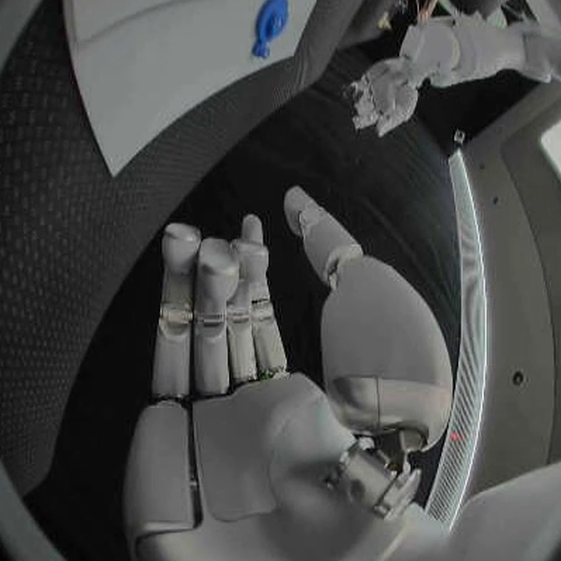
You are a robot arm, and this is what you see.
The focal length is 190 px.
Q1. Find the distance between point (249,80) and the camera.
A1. Approximately 9.2 inches

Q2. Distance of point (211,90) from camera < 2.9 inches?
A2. No

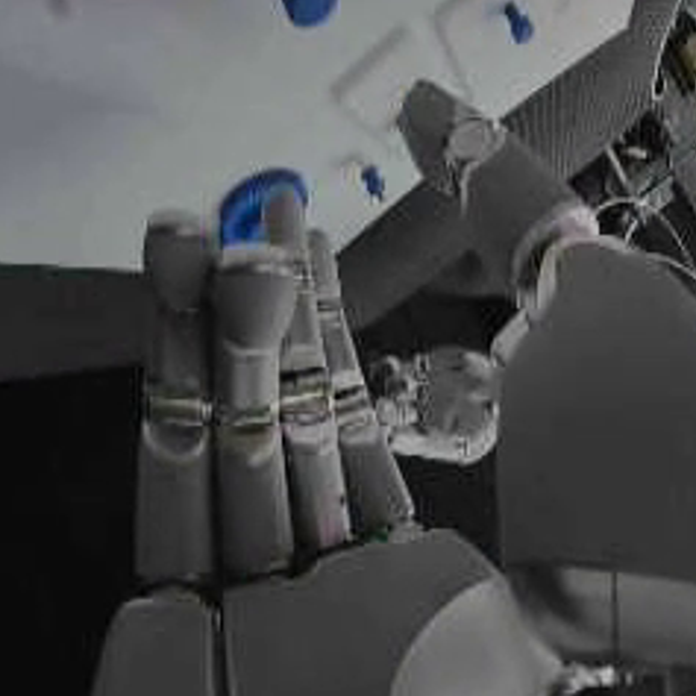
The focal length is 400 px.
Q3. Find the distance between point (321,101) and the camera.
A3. Approximately 8.0 inches

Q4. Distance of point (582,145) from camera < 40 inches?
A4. Yes

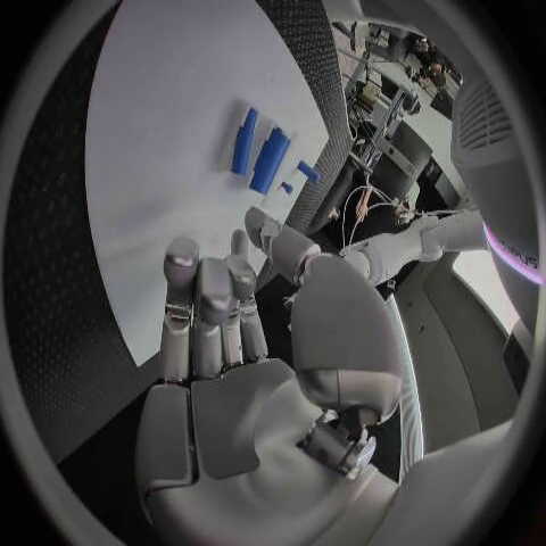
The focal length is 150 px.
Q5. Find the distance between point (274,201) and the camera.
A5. Approximately 10.6 inches

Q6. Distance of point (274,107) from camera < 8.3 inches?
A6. Yes

